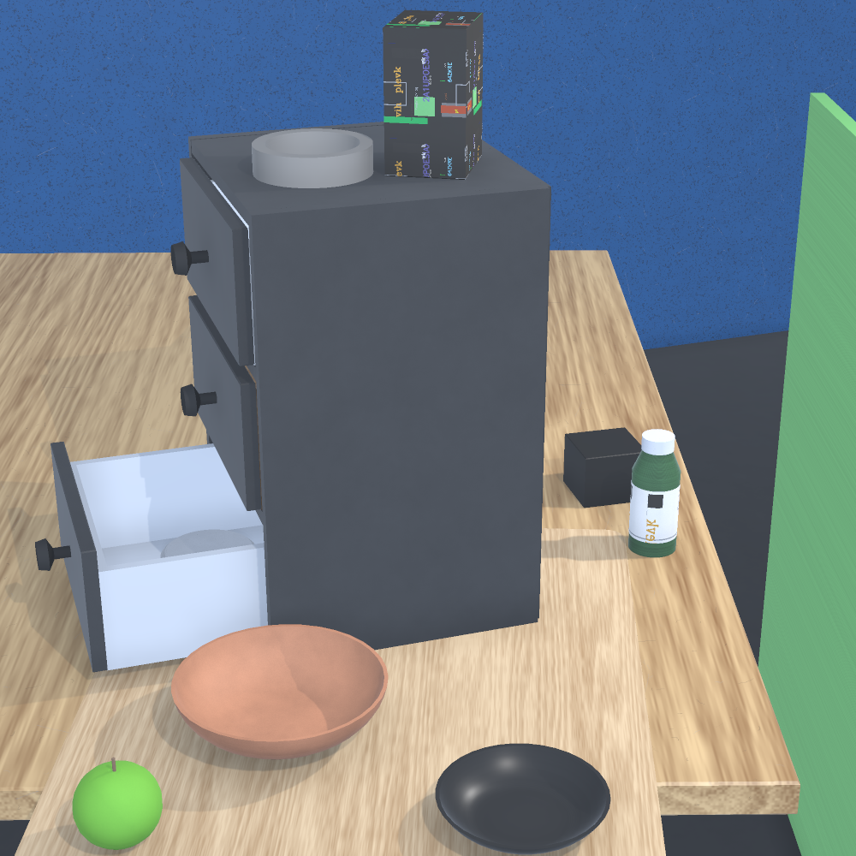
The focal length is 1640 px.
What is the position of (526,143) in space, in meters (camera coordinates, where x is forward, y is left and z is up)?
(3.962, -0.239, 0.687)

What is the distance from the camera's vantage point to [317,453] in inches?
50.90

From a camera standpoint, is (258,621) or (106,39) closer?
(258,621)

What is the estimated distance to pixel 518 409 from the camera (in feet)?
4.378

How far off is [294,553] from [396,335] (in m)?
0.197

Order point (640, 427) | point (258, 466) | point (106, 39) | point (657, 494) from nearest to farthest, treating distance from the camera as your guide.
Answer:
point (258, 466) → point (657, 494) → point (640, 427) → point (106, 39)

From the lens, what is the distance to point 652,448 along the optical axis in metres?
1.495

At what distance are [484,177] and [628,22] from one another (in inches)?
109.35

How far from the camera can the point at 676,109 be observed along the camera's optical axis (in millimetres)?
4062

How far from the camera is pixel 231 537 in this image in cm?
146.3

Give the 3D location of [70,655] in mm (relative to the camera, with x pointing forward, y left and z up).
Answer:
(1375, 299, -190)

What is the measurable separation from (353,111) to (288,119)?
153 millimetres

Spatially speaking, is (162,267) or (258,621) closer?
(258,621)

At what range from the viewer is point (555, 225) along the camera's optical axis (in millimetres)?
4072

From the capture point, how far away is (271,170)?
127.5cm

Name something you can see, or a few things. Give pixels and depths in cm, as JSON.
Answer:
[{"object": "bowl", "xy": [522, 798], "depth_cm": 118.6}, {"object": "box", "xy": [432, 93], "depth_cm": 126.9}]

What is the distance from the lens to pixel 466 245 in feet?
4.148

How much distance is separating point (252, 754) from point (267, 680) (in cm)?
12.7
